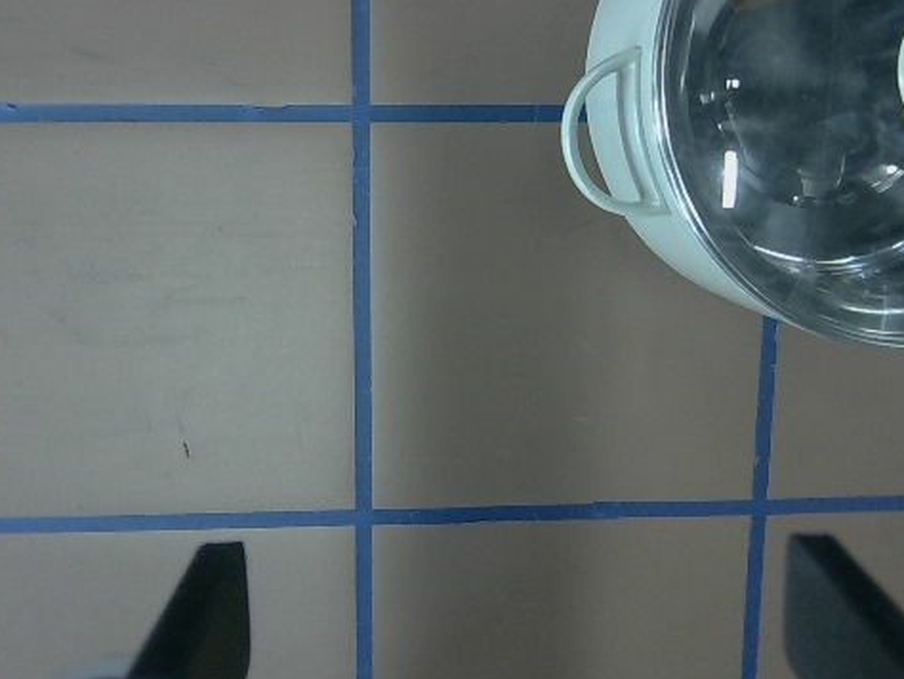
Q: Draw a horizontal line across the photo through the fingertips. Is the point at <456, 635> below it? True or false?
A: true
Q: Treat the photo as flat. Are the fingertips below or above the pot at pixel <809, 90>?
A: below
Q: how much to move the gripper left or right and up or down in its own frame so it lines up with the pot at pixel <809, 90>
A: right: 177 mm and up: 101 mm
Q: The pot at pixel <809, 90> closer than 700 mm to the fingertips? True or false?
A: true
